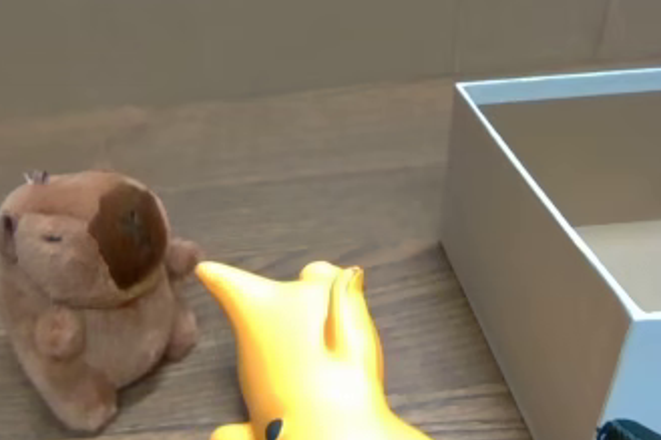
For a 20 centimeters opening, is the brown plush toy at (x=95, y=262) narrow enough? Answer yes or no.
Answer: yes
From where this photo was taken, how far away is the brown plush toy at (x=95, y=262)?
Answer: 0.258 meters
